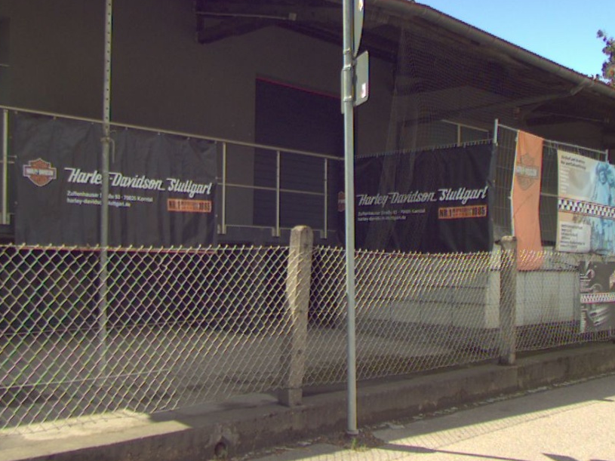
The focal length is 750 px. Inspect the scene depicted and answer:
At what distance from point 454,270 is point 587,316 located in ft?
5.75

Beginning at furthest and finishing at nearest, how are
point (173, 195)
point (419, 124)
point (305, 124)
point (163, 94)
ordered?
point (419, 124) > point (305, 124) > point (163, 94) > point (173, 195)

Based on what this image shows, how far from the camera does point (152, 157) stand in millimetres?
8805

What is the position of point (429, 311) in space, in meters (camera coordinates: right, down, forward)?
(1.62, 1.06, 10.24)

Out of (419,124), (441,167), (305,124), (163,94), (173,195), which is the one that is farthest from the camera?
(419,124)

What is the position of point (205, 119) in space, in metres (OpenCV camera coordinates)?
(-1.60, -1.66, 11.60)

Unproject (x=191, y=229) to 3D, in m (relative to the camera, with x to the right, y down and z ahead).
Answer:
(-1.45, -0.01, 9.17)

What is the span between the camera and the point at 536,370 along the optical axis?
8.05 meters

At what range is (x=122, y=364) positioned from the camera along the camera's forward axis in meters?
7.36

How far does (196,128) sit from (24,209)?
4.27 m

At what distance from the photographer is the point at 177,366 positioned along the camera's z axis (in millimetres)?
7416

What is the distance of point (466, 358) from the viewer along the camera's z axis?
8.54 meters

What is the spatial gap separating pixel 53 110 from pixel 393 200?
15.6 ft

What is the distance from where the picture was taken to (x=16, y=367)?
691 centimetres

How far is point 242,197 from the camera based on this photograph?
1210 cm

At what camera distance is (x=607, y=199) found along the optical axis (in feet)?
39.5

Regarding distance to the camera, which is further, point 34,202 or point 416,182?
point 416,182

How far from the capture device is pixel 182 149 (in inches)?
361

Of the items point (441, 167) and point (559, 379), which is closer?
point (559, 379)

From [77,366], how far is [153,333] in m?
2.61

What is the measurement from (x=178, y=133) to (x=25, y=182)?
2146 mm

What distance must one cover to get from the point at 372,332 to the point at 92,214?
4506 mm
